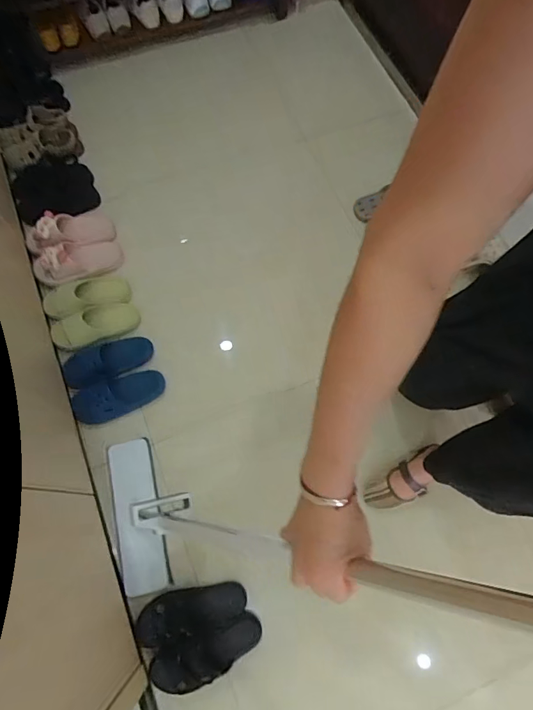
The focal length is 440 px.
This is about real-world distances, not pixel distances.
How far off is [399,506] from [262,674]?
1.614 feet

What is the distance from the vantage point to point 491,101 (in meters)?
0.197

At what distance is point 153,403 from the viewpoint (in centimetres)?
115.3

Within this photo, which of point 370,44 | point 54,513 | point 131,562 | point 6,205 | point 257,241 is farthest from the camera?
point 370,44

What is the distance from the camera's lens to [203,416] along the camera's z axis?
1.151 meters

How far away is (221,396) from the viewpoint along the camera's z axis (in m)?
1.177

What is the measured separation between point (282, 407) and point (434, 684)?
2.302 feet

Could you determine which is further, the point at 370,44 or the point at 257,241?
the point at 370,44

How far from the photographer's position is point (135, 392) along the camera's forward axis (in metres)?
1.148

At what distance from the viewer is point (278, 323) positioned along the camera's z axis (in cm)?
125.7

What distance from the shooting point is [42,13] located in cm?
133.6

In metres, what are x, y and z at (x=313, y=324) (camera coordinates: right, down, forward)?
(0.134, -0.088, 1.238)

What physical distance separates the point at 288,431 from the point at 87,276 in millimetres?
700

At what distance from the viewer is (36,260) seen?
1.242 meters

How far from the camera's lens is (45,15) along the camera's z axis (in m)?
1.339

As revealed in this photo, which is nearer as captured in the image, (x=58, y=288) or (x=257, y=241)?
(x=58, y=288)

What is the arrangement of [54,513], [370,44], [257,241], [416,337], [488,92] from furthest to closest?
[370,44]
[257,241]
[54,513]
[416,337]
[488,92]

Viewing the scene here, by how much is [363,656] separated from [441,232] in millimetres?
1055

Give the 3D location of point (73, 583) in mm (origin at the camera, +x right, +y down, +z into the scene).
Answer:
(-365, 431, 822)

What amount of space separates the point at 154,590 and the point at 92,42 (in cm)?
169.4

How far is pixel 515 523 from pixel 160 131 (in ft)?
5.875

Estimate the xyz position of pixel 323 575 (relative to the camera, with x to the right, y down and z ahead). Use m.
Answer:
(0.053, 0.203, 0.400)

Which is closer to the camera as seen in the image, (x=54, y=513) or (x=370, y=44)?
(x=54, y=513)
